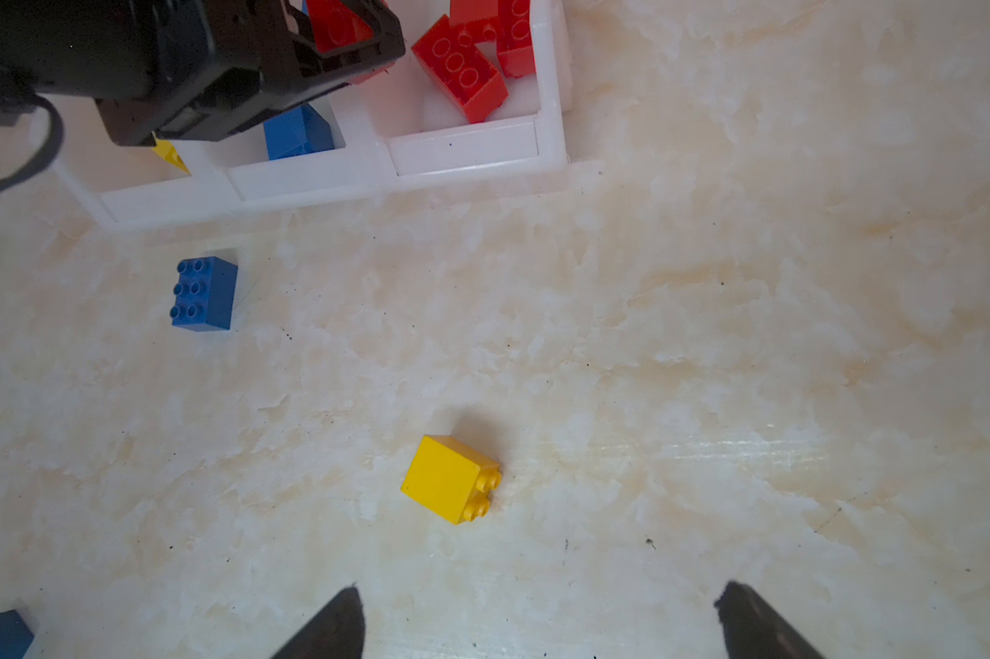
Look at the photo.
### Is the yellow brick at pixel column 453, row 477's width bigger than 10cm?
nope

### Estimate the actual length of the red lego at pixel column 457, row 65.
7.0cm

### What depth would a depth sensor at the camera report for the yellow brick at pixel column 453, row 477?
23.0cm

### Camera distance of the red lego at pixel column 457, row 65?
28.4cm

